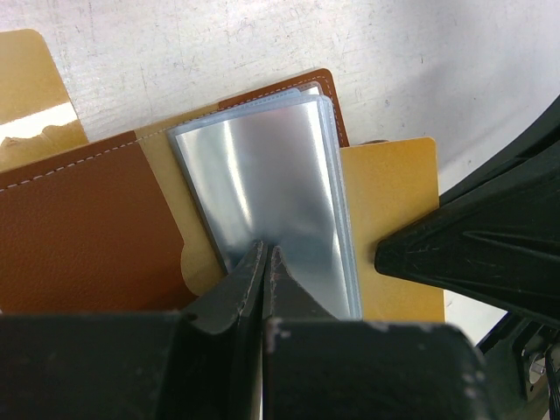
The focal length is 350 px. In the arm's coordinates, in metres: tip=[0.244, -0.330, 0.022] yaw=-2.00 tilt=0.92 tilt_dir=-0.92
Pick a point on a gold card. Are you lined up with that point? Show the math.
Gold card: pixel (39, 122)
Where the gripper would land, going straight down: (257, 249)
Gap right in the picture ~ -0.080 m
Gap up in the picture ~ 0.050 m
Picture right, in the arm's axes = (cos(yaw), sin(yaw)) = (cos(-2.00), sin(-2.00)) = (-0.416, -0.909)
Picture up, in the arm's axes = (-sin(yaw), cos(yaw)) = (0.909, -0.416)
Move = gap right * picture right + gap up * picture up = -0.080 * (-0.416, -0.909) + 0.050 * (0.909, -0.416) = (0.079, 0.052) m
Target = tip + move = (0.244, -0.330) + (0.079, 0.052) = (0.323, -0.278) m
Length of the move = sqrt(0.079**2 + 0.052**2) = 0.095 m
Lined up (within 0.02 m)? 0.095 >= 0.02, so no
